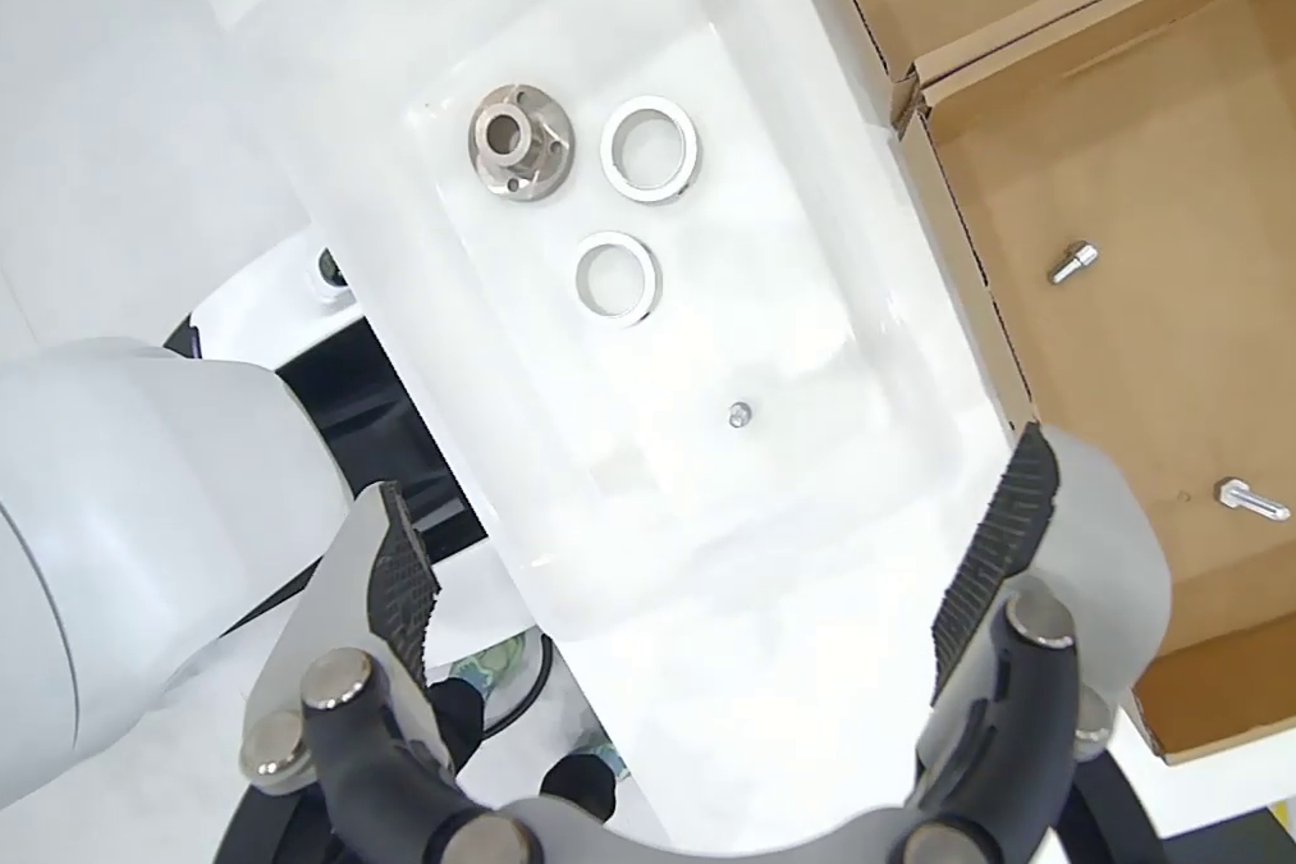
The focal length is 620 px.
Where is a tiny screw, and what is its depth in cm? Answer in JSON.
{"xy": [737, 415], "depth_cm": 33.6}
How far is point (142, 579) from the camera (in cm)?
30.2
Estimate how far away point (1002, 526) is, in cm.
9.9
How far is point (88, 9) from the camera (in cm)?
103.3
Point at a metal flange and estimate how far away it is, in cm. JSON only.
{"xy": [521, 137], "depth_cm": 29.7}
